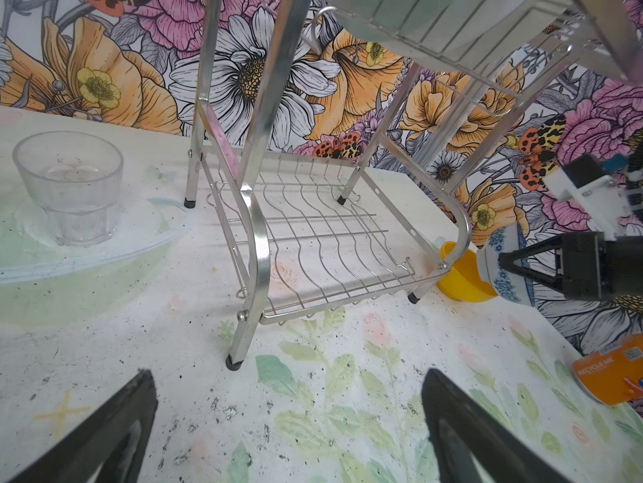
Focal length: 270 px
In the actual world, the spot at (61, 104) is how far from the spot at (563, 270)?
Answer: 0.740 metres
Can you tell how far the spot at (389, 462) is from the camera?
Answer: 0.280 metres
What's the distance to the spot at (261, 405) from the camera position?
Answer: 0.256 metres
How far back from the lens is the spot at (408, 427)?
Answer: 0.314 metres
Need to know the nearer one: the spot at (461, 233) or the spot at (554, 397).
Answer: the spot at (461, 233)
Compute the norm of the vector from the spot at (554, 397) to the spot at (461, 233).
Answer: 0.287 metres
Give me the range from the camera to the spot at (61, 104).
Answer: 0.400 metres
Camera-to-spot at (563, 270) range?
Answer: 0.328 metres
